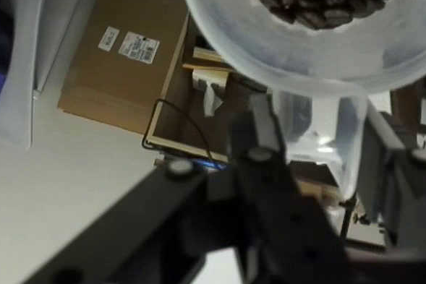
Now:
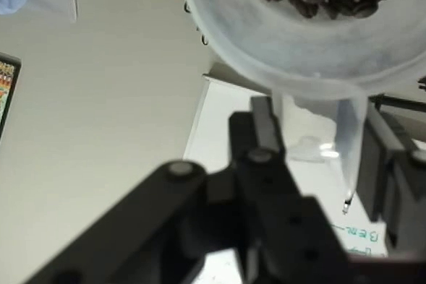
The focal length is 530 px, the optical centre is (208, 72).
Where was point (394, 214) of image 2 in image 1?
on the gripper
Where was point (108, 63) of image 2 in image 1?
[57, 202]
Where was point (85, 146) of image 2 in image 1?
out of view
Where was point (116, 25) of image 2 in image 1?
[70, 161]
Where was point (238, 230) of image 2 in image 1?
on the gripper
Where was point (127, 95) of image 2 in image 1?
hidden
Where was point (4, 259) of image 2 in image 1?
out of view
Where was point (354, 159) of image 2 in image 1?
on the gripper
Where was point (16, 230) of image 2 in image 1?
out of view
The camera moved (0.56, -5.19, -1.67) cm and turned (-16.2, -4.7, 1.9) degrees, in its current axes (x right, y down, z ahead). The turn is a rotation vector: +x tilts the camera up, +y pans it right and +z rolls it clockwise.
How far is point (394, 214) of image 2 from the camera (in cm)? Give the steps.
Match in image 1: it moves with the camera, so can't triangulate
Depth ≈ 12.4 cm
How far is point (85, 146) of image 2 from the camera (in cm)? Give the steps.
Match in image 1: out of view, so can't triangulate
Depth ≈ 249.4 cm
